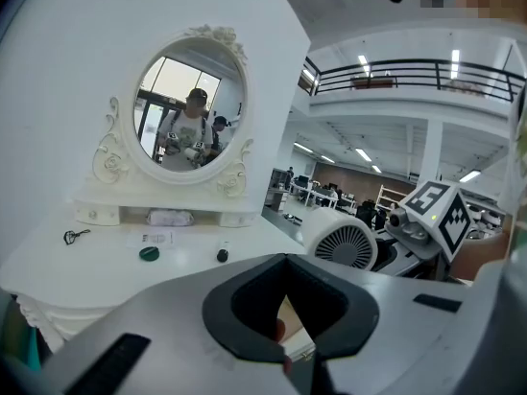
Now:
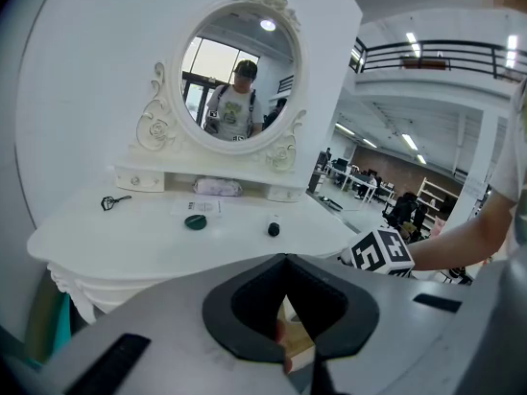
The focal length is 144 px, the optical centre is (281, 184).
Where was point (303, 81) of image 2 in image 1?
[250, 111]
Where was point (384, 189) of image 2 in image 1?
[345, 200]
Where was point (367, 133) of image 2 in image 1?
[324, 150]
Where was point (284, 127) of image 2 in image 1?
[233, 155]
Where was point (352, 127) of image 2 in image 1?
[310, 145]
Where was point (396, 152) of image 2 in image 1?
[353, 165]
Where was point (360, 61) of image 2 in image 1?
[314, 84]
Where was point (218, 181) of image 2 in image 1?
[170, 212]
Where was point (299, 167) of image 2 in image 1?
[251, 191]
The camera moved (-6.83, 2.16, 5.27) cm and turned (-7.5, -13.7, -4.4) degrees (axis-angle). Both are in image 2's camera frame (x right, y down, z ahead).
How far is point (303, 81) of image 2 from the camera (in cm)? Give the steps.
In image 1: (250, 111)
Lens distortion: too large to triangulate
Depth by eye ≈ 56.4 cm
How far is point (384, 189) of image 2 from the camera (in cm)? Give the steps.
In image 1: (345, 200)
Lens distortion: too large to triangulate
Depth by eye ≈ 477.5 cm
